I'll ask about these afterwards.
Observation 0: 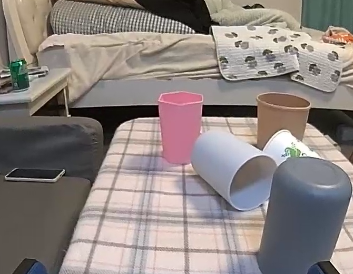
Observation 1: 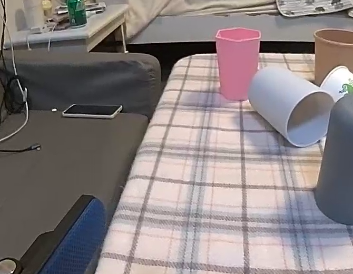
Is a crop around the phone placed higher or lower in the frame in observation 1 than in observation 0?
higher
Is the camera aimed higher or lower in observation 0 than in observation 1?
higher
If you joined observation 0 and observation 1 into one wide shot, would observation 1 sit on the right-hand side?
no
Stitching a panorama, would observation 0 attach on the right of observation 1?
yes
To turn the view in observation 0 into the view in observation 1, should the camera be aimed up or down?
down
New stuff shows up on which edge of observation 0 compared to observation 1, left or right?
right
